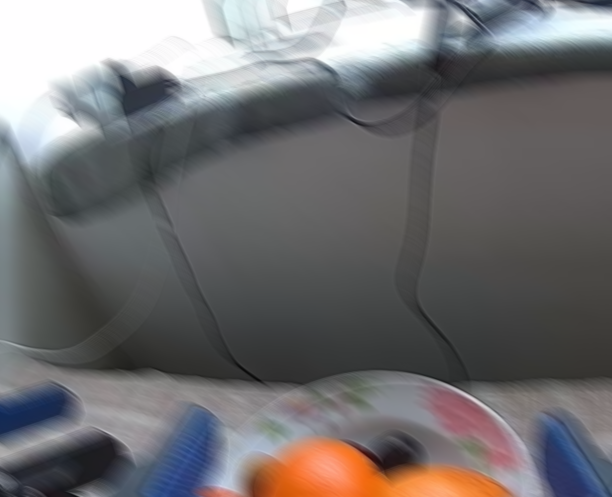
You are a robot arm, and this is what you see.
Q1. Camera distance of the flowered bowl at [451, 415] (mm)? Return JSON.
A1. {"estimate_mm": 247}

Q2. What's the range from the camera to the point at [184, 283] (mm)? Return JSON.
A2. {"estimate_mm": 509}

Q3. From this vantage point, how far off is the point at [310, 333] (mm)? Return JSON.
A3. {"estimate_mm": 487}

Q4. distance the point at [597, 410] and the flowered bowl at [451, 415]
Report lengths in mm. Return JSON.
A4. {"estimate_mm": 97}

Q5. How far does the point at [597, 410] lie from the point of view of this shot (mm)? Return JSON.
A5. {"estimate_mm": 237}

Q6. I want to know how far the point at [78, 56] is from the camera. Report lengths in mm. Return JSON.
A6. {"estimate_mm": 616}

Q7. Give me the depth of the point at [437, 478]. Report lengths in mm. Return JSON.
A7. {"estimate_mm": 157}

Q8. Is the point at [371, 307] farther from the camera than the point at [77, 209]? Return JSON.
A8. {"estimate": false}

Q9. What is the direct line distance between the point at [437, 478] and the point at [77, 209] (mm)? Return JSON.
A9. {"estimate_mm": 511}

